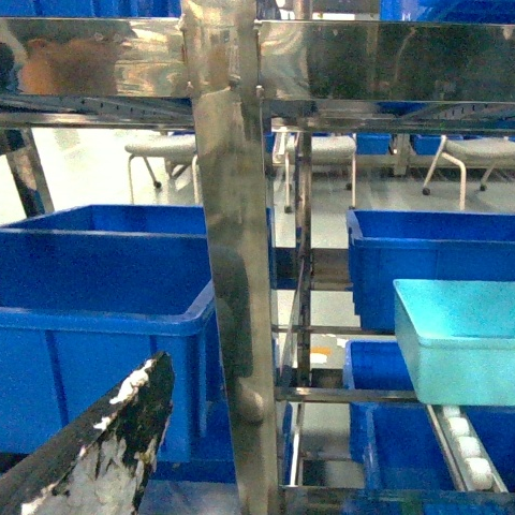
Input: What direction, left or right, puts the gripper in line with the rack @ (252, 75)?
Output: Left.
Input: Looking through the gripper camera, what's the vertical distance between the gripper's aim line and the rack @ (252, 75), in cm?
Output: 4.1 cm up.
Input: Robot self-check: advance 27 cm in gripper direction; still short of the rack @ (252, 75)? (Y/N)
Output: N.
